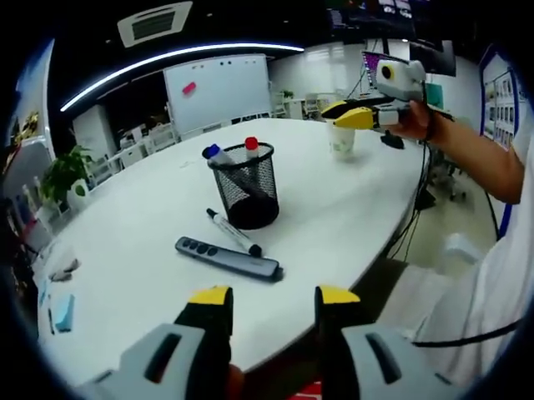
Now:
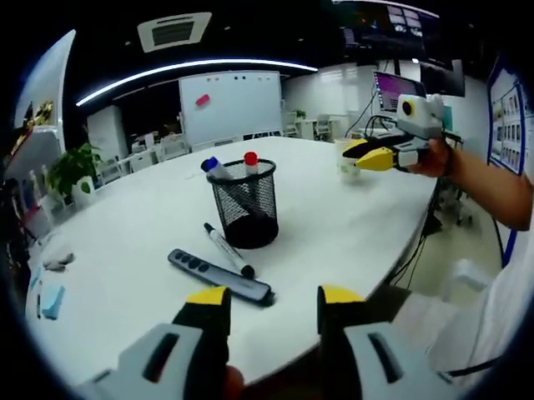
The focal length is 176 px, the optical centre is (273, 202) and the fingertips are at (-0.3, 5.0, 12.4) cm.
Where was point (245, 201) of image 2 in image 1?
[247, 183]
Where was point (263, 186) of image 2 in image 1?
[263, 168]
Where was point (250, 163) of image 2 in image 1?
[251, 148]
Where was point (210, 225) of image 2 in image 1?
[213, 210]
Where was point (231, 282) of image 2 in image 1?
[240, 261]
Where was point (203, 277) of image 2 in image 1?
[212, 260]
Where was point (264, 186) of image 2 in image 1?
[265, 168]
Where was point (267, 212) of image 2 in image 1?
[267, 193]
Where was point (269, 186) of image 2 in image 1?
[269, 167]
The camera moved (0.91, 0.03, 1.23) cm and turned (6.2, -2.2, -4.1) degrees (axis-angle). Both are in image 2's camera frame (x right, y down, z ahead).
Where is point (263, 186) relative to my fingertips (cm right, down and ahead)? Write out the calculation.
In image 1: (263, 168)
Lens distortion: small
Corrected for the turn = (263, 168) rotated by (-6.2, 2.2, 4.1) degrees = (272, 187)
Shift in x = 272 - 263 = 9 px, too small to triangulate
Estimated depth ≈ 19.7 cm
Right of the camera = (x - centre x) · depth / focal length = (263 - 273) · 19.7 / 176 = -1.1 cm
Down from the camera = (y - centre y) · depth / focal length = (186 - 202) · 19.7 / 176 = -1.8 cm
Offset = (right, down, depth) - fingertips = (-1.1, -1.8, 19.7) - (-0.3, 5.0, 12.4) = (-0.8, -6.8, 7.3) cm
Between the fingers? no
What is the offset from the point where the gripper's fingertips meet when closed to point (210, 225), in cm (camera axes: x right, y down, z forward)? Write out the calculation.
In image 1: (213, 210)
Lens distortion: small
Corrected for the turn = (213, 210) rotated by (-6.2, 2.2, 4.1) degrees = (219, 225)
Shift in x = 219 - 210 = 9 px, too small to triangulate
Estimated depth ≈ 26.1 cm
Right of the camera ≈ -9.8 cm
Down from the camera ≈ 3.6 cm
Offset = (right, down, depth) - fingertips = (-9.8, 3.6, 26.1) - (-0.3, 5.0, 12.4) = (-9.5, -1.4, 13.7) cm
Between the fingers? no
